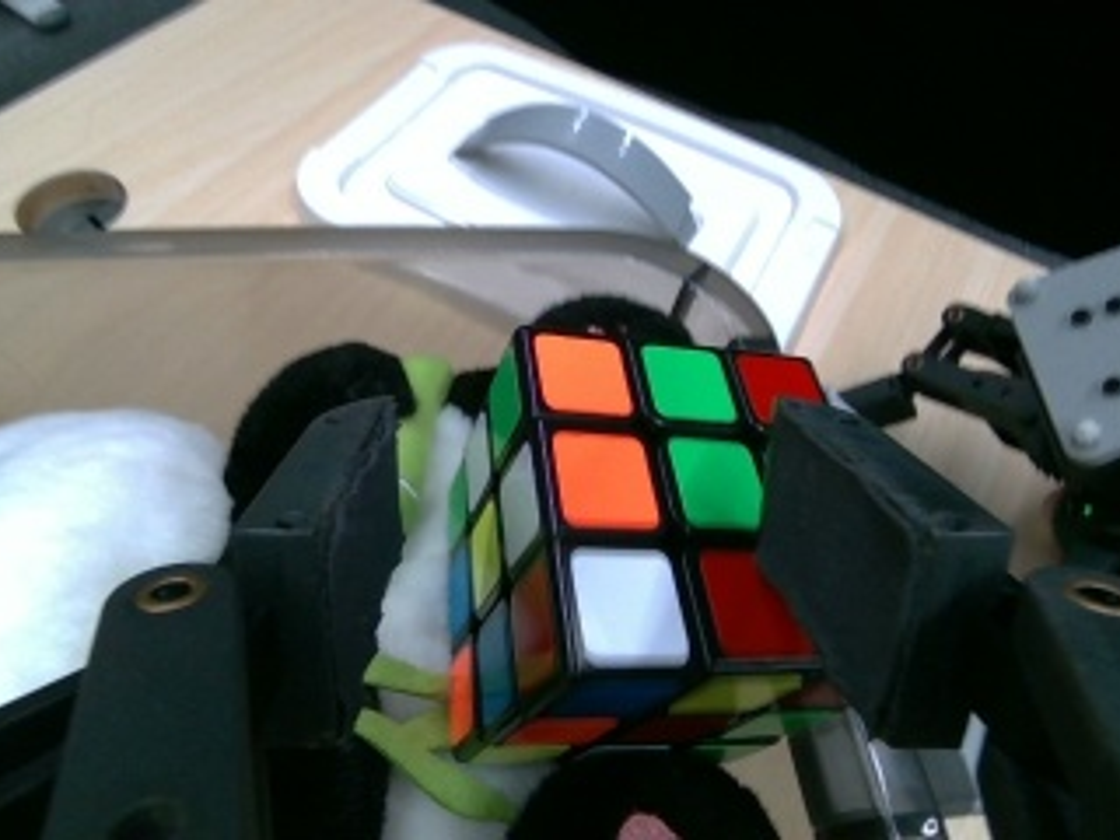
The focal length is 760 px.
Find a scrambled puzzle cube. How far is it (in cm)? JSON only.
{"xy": [628, 638], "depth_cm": 10.2}
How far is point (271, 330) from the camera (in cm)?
18.3
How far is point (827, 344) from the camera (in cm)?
33.7
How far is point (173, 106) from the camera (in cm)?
40.1
